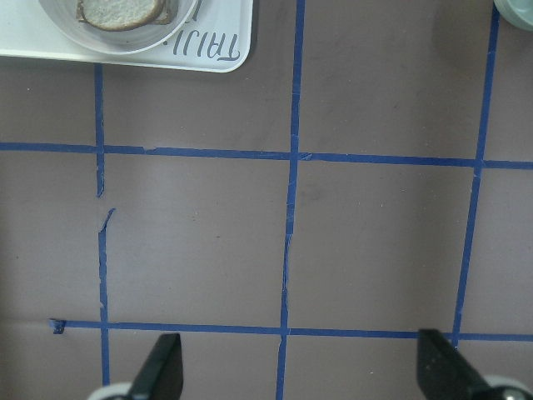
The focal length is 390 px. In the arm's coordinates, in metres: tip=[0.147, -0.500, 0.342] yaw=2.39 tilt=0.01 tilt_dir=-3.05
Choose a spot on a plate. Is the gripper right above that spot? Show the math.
Plate: at (117, 34)
Going straight down, the gripper lands at: (275, 217)
Error right in the picture ≈ -0.184 m
Error up in the picture ≈ 0.228 m
Picture right, in the arm's axes = (cos(yaw), sin(yaw)) = (cos(2.39), sin(2.39)) = (-0.731, 0.683)
Picture up, in the arm's axes = (-sin(yaw), cos(yaw)) = (-0.683, -0.731)
Move = error right · picture right + error up · picture up = -0.184 · (-0.731, 0.683) + 0.228 · (-0.683, -0.731) = (-0.021, -0.292) m
Goal = tip + move = (0.147, -0.500) + (-0.021, -0.292) = (0.126, -0.792) m
Length of the move = √((-0.021)² + (-0.292)²) = 0.293 m
Lined up (within 0.02 m)? 0.293 ≥ 0.02, so no
